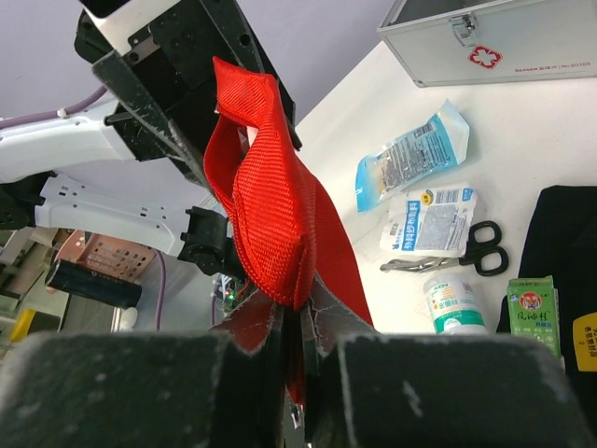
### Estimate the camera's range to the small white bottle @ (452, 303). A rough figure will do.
About 13 in

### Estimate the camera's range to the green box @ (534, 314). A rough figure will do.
About 12 in

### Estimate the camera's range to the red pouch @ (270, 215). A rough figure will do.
About 4 in

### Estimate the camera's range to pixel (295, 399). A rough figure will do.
About 4 in

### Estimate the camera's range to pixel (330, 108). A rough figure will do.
About 28 in

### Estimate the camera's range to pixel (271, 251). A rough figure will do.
About 4 in

